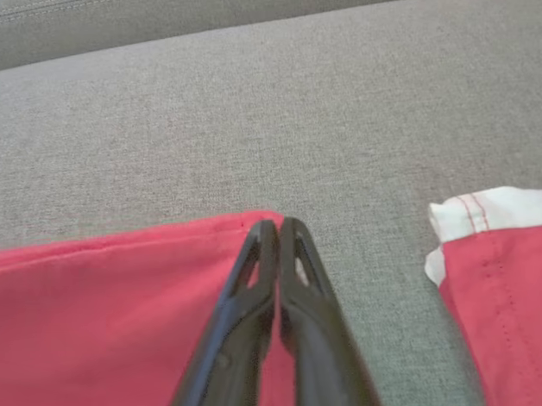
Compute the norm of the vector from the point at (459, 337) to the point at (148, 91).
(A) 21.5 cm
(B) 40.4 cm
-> (A) 21.5 cm
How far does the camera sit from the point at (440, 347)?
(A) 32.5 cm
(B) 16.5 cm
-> (B) 16.5 cm
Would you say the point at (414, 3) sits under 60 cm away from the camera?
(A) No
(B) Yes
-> (B) Yes
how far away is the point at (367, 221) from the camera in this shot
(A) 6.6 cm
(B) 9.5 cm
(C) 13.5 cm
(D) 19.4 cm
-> (D) 19.4 cm
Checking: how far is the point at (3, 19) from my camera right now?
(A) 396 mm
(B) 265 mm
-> (A) 396 mm
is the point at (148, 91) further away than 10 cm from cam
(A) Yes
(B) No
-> (A) Yes
